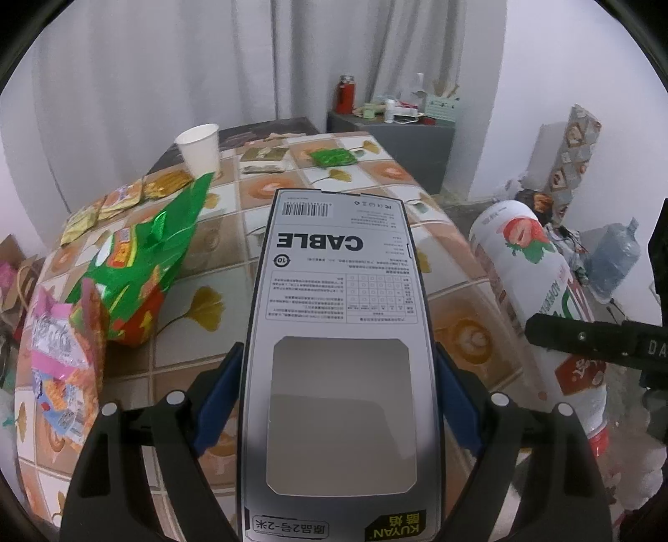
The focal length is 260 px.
What's the depth of the grey cabinet at (397, 138) in this frame? No need to be exact. Reply in plain English.
Answer: Looking through the camera, the grey cabinet at (397, 138) is about 92 cm away.
What's the depth of the white paper cup at (199, 148) in this frame? No need to be exact. Reply in plain English.
Answer: Looking through the camera, the white paper cup at (199, 148) is about 31 cm away.
What's the depth of the tiled table at (459, 300) in this frame? No need to be exact. Reply in plain English.
Answer: Looking through the camera, the tiled table at (459, 300) is about 21 cm away.
What's the depth of the small green packet at (332, 158) in this frame? No need to be exact. Reply in plain English.
Answer: Looking through the camera, the small green packet at (332, 158) is about 37 cm away.
What's the depth of the green snack bag at (142, 259) in this frame? No need to be exact. Reply in plain English.
Answer: Looking through the camera, the green snack bag at (142, 259) is about 22 cm away.
What's the depth of pixel (290, 63) in this frame? No need to be exact. Reply in plain English.
Answer: Looking through the camera, pixel (290, 63) is about 70 cm away.
Depth to pixel (484, 105), please. No need to be exact. Reply in plain English.
Answer: Pixel (484, 105) lies at roughly 86 cm from the camera.
What distance separates pixel (254, 380) from the camera? No need to be exact. Reply in plain English.
Answer: Looking through the camera, pixel (254, 380) is about 9 cm away.
